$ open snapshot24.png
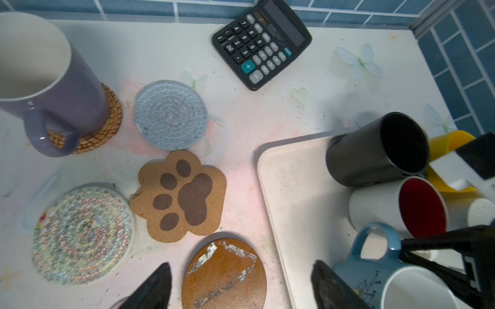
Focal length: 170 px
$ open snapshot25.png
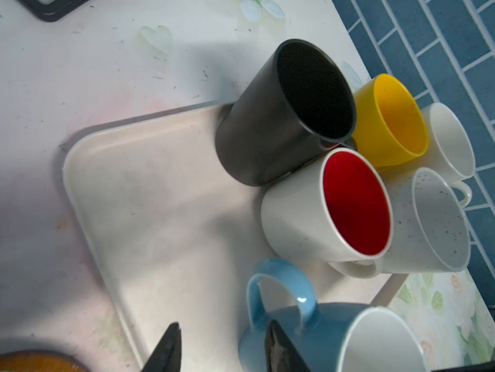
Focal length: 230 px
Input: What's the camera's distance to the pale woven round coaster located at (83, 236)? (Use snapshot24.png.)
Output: about 8.2 inches
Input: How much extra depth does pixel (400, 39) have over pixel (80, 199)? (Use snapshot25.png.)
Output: about 13.5 inches
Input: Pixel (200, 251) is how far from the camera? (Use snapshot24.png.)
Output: about 8.9 inches
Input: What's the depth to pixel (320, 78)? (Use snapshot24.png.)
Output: about 13.9 inches
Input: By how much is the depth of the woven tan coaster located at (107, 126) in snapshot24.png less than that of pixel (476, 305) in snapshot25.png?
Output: 8.1 inches
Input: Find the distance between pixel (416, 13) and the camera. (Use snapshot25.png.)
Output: about 18.8 inches
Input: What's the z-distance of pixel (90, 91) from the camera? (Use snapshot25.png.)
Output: about 7.3 inches
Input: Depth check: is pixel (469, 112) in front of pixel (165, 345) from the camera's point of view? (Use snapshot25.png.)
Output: no
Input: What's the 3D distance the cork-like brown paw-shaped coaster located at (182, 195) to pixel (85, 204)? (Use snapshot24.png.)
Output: about 4.5 inches
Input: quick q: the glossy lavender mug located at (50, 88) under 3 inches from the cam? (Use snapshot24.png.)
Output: no
